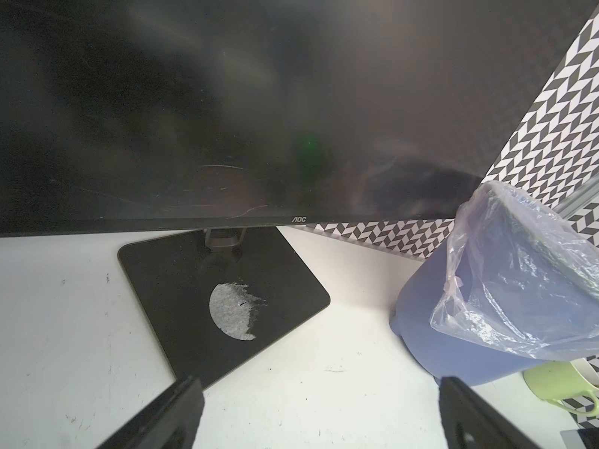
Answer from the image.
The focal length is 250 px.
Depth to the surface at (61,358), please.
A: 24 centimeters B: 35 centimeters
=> A
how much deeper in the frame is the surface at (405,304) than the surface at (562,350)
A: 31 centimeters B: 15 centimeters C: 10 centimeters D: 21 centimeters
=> B
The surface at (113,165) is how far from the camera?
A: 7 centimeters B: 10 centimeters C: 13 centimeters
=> C
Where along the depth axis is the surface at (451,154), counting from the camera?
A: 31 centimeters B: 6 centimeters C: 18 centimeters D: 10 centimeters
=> A
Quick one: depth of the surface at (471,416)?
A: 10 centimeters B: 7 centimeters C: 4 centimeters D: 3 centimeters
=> B
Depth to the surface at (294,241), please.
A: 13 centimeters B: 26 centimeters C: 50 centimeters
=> C
